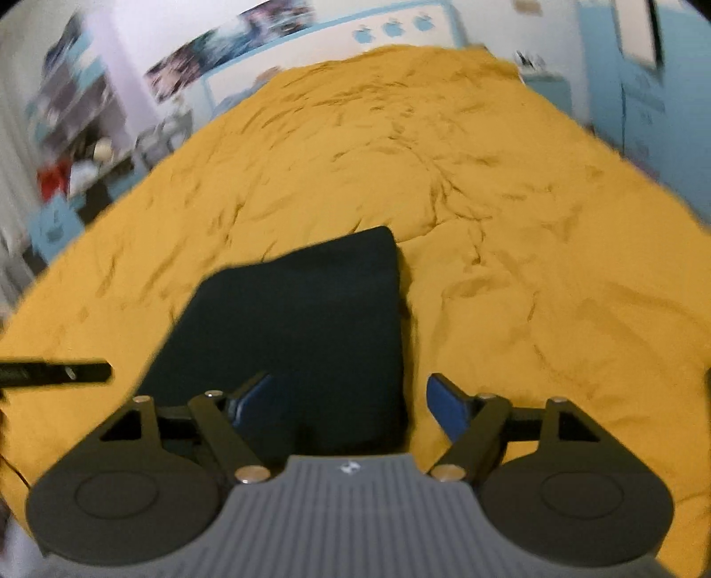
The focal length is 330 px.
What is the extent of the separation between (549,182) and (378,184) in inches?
9.09

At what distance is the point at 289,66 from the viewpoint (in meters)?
1.598

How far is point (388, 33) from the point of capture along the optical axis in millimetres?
1394

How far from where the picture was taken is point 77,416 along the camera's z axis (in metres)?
0.272

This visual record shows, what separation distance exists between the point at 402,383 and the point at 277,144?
0.990 metres

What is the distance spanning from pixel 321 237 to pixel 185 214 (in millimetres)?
461

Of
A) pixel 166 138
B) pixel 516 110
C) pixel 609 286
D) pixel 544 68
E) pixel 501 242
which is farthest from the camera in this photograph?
pixel 166 138

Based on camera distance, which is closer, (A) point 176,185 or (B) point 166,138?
(A) point 176,185

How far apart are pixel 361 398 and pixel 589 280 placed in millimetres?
190

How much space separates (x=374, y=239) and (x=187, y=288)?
0.293 metres

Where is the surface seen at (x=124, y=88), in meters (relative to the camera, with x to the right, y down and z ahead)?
(-1.557, -1.441, 1.522)

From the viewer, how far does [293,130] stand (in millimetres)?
1035

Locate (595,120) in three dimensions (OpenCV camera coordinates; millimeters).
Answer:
(1498, -1104, 1419)

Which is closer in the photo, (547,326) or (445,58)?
(547,326)

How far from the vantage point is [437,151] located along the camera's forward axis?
496 millimetres

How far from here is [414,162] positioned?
18.38 inches

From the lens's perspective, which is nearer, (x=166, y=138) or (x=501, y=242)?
(x=501, y=242)

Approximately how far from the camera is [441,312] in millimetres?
223

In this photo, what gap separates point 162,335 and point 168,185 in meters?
0.889

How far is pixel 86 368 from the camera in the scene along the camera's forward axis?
0.218m

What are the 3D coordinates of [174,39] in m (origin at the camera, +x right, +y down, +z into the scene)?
(-1.184, -1.727, 1.463)

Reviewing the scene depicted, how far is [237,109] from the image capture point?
51.53 inches

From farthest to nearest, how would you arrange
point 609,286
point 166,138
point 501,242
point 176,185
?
point 166,138 → point 176,185 → point 501,242 → point 609,286
